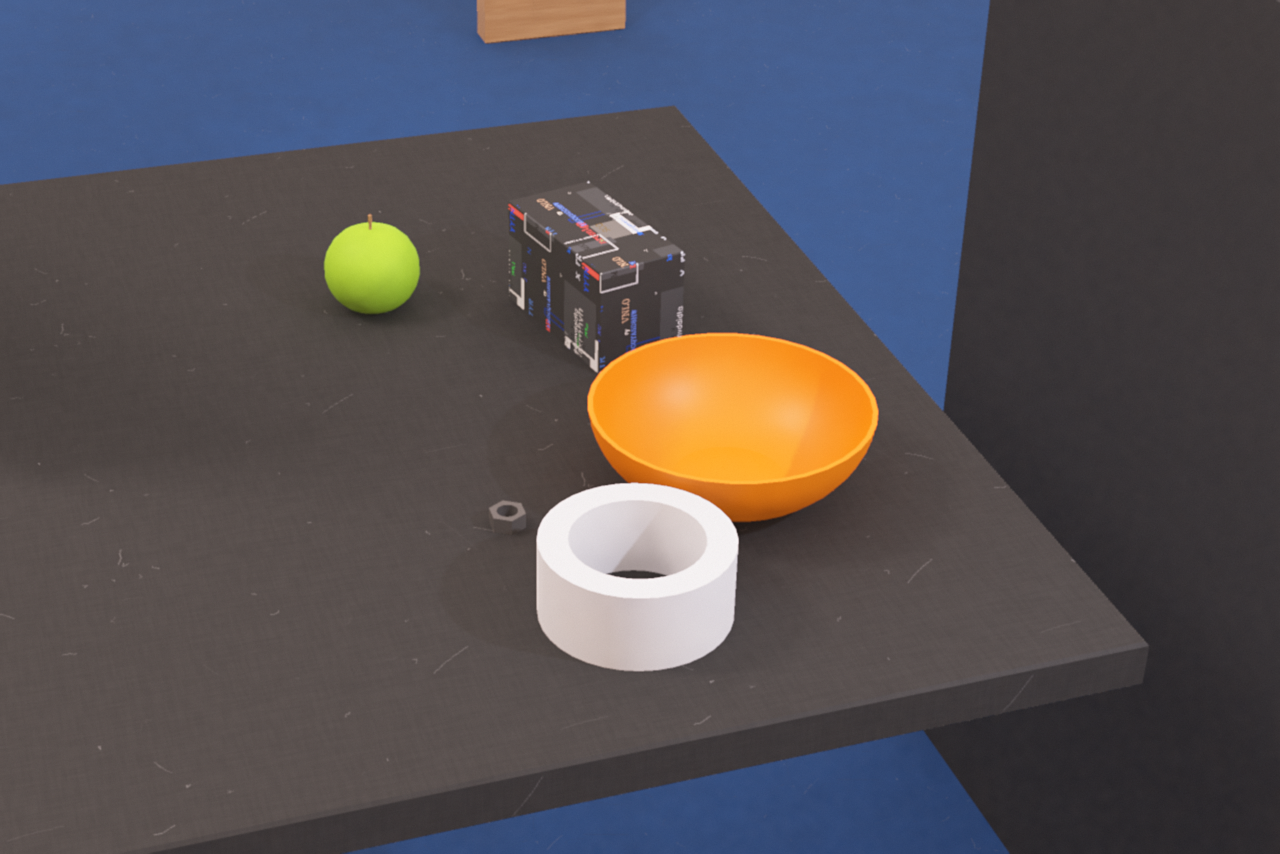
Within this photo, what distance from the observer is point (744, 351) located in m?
1.379

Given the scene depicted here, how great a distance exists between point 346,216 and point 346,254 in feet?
0.542

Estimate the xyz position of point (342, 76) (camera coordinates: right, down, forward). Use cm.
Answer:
(-49.4, -58.2, 366.3)

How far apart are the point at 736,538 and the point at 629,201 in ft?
1.701

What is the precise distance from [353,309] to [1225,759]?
2.489 ft

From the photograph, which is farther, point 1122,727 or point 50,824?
point 1122,727

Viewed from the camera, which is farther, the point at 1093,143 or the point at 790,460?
the point at 1093,143

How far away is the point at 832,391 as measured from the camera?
1354mm

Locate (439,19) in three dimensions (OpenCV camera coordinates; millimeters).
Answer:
(-353, -718, 3890)

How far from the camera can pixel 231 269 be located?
1.553 meters

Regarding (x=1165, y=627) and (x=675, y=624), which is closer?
(x=675, y=624)

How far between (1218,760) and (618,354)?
0.619m

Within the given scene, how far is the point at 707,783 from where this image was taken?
218.1 centimetres

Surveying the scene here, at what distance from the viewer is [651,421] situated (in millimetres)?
1361

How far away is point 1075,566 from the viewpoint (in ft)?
4.164

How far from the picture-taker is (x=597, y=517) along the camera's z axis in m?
1.227

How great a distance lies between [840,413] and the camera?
1.346 meters
